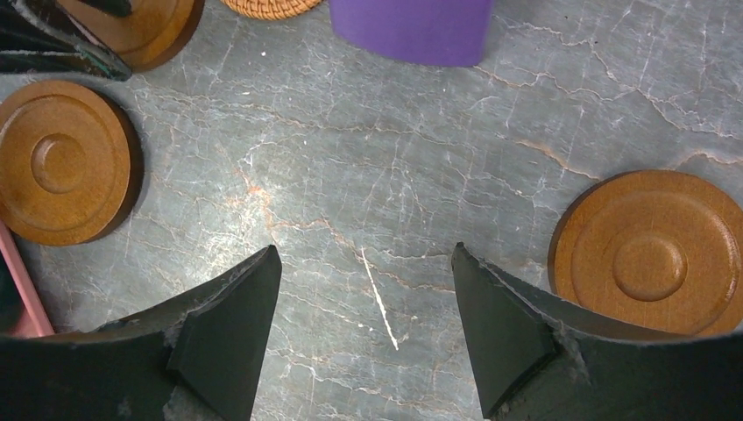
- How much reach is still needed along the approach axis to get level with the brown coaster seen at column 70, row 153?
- 4.3 inches
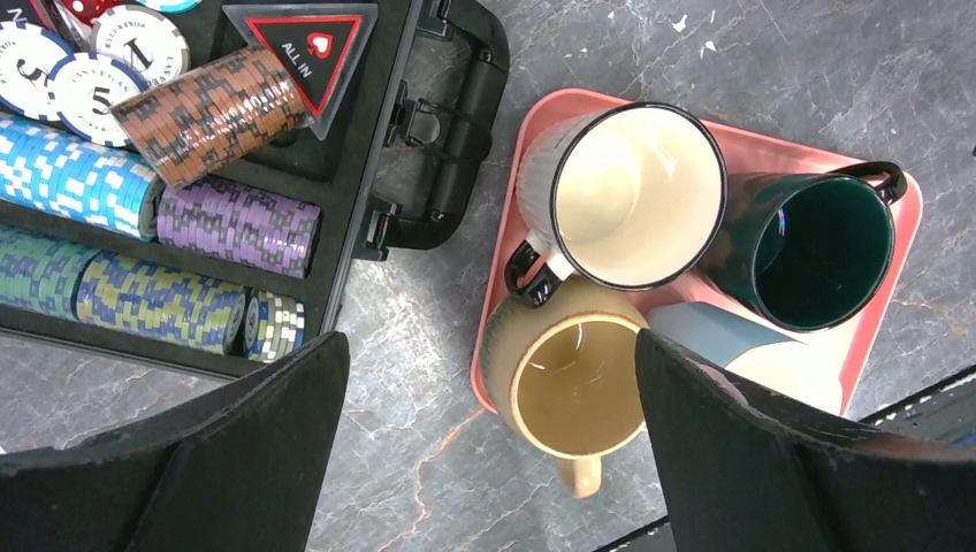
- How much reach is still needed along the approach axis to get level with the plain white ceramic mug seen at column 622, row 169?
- 6.8 inches
